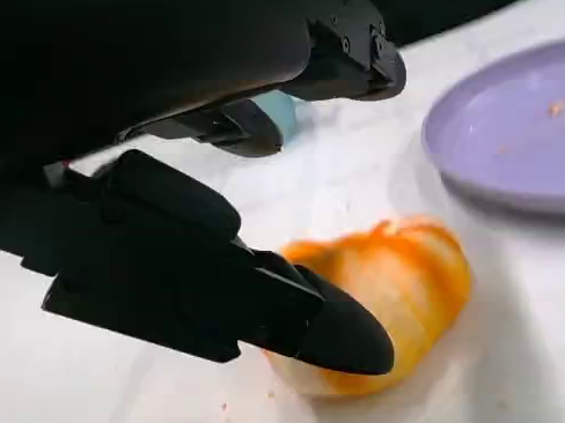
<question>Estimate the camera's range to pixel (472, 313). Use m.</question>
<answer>0.201 meters.</answer>
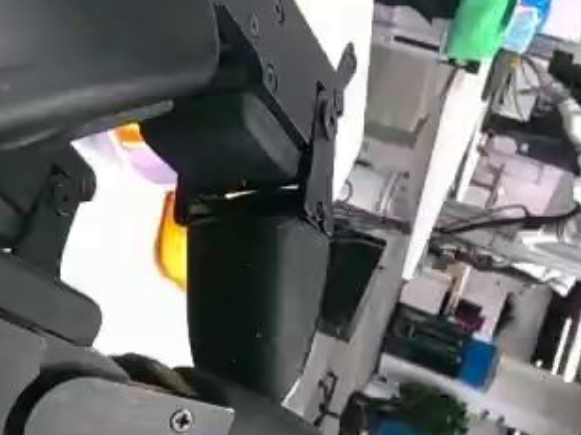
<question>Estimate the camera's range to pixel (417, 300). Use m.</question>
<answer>5.691 meters.</answer>
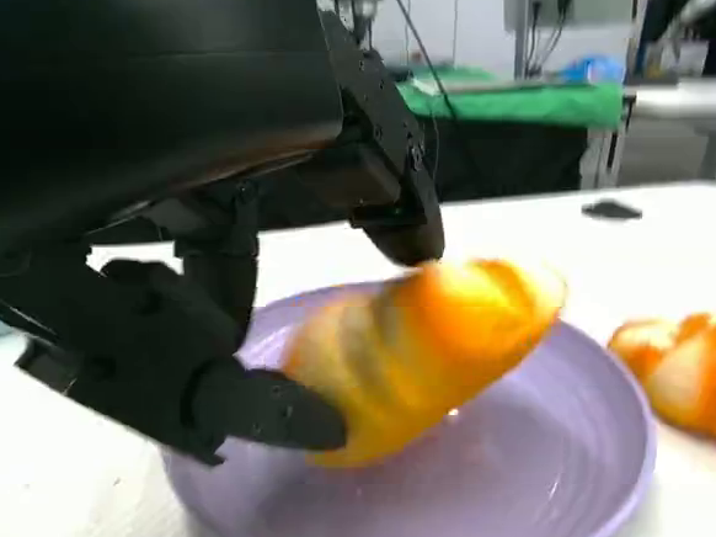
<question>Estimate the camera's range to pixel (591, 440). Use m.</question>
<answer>0.198 meters.</answer>
